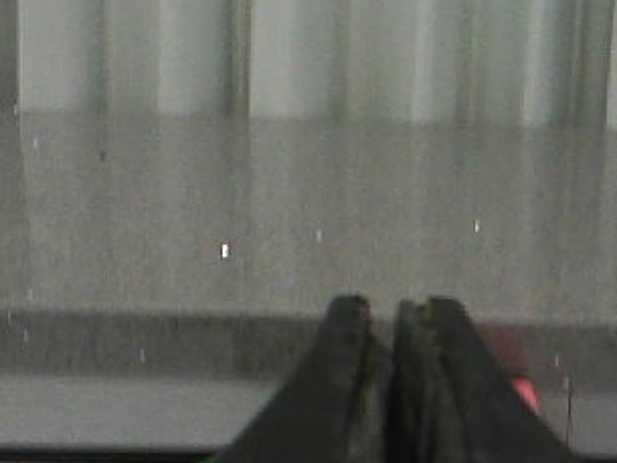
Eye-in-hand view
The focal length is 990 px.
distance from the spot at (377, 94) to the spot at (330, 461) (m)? Approx. 1.147 m.
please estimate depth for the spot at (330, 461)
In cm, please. Approx. 8.2 cm.
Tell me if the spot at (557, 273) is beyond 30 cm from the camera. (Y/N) Y.
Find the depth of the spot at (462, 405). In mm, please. Approx. 94 mm.
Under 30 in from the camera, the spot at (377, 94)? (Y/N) N.
